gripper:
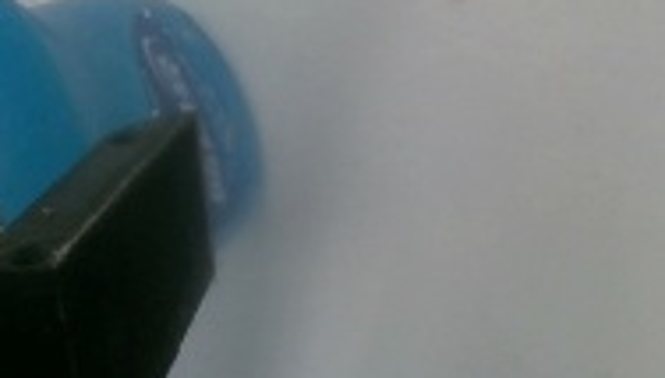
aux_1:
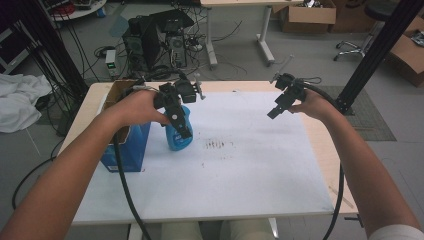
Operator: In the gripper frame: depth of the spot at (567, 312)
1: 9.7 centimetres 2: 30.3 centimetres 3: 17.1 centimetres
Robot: 2: 30.3 centimetres
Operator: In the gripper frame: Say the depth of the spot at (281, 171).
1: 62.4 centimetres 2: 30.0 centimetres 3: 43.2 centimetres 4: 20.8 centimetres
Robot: 2: 30.0 centimetres
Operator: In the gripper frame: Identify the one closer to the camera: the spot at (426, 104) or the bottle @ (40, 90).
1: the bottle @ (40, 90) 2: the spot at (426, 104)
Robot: 1: the bottle @ (40, 90)
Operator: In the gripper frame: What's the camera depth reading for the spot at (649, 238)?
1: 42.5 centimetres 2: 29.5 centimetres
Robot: 2: 29.5 centimetres
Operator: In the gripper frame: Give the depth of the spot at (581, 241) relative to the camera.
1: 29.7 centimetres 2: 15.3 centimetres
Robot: 1: 29.7 centimetres
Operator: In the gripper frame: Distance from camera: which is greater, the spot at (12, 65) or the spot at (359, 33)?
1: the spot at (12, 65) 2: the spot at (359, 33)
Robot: 2: the spot at (359, 33)
